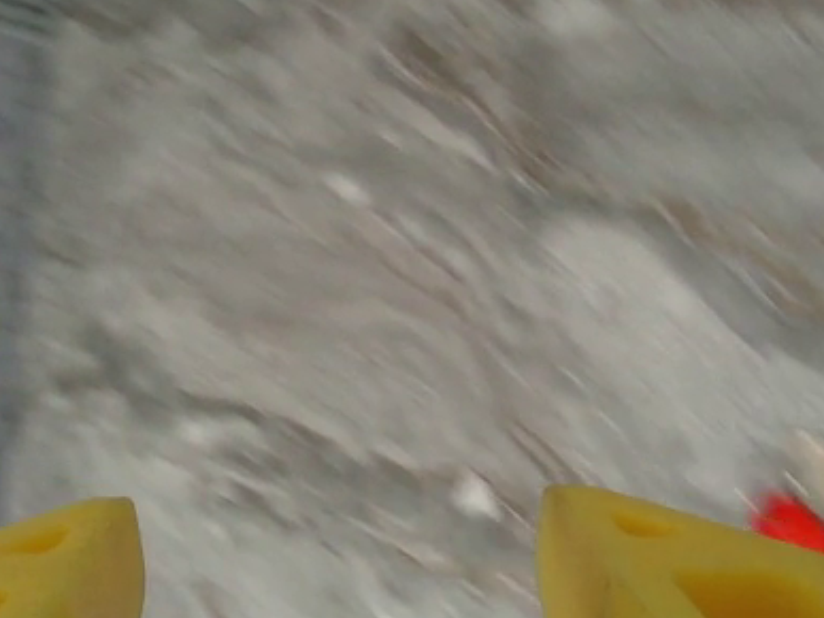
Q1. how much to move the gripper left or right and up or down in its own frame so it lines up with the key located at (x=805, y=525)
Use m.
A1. Shift 0.157 meters right and 0.136 meters down.

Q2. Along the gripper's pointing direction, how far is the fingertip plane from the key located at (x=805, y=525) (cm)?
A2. 13.2 centimeters or so.

